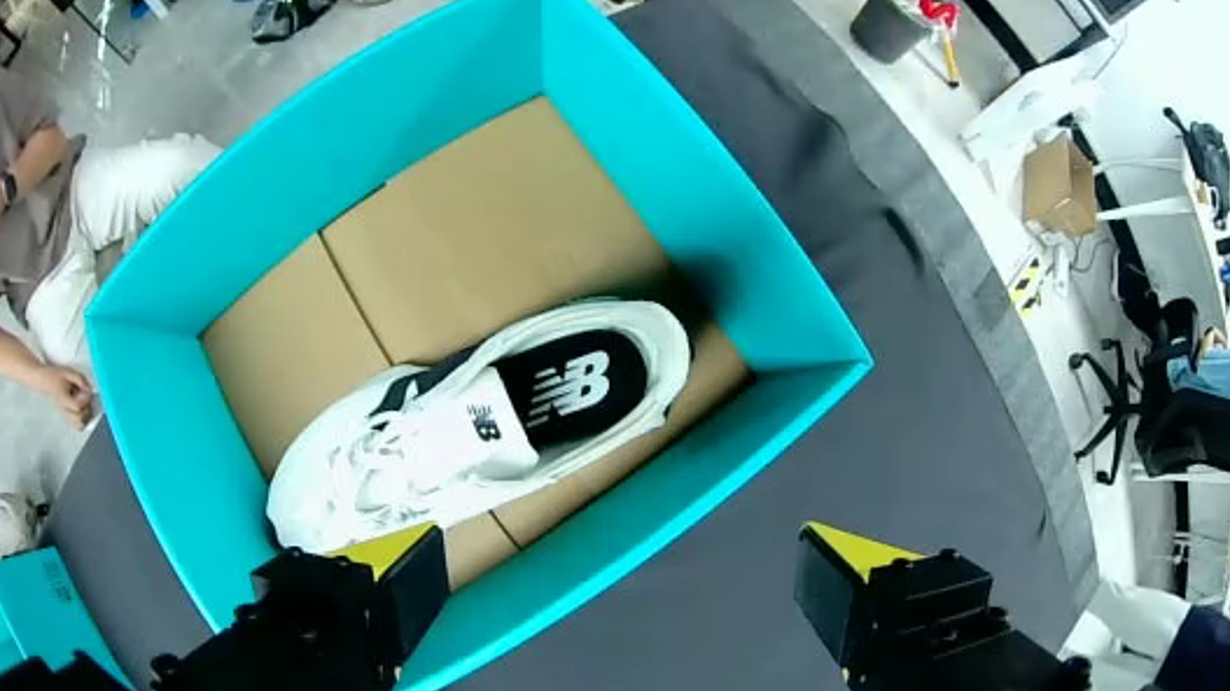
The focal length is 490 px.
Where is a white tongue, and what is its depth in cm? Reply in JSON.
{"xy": [472, 433], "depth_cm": 23.1}
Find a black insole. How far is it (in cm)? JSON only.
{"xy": [575, 384], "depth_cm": 29.1}
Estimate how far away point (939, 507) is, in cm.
37.8
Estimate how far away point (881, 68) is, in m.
1.36
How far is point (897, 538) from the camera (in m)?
0.37
